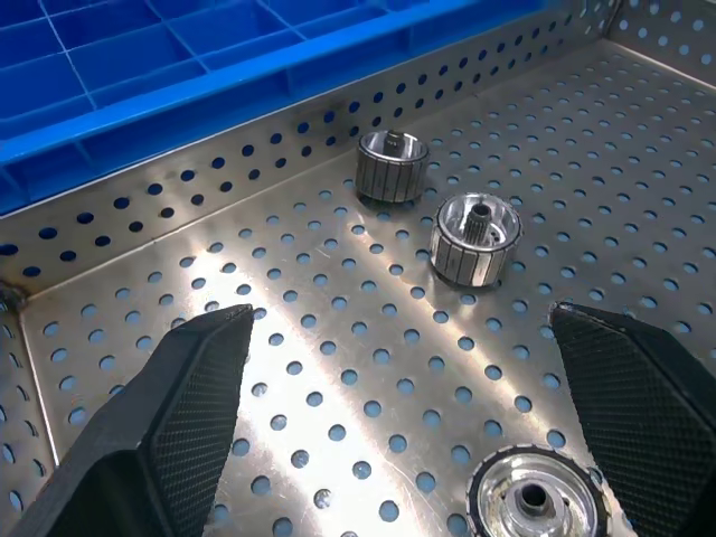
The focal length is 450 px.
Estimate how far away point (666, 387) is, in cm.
6.6
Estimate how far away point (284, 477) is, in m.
0.165
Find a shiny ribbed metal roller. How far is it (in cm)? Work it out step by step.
Location: (392, 156)
Edges: (384, 200), (397, 132)
Span in pixels = sqrt((397 - 384)**2 + (200 - 132)**2) = 69 px
Actual span ~ 3.7 cm
Depth = focal length * actual span / span in pixels = 450 * 3.7 / 69 = 24.1 cm
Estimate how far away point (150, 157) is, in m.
0.207
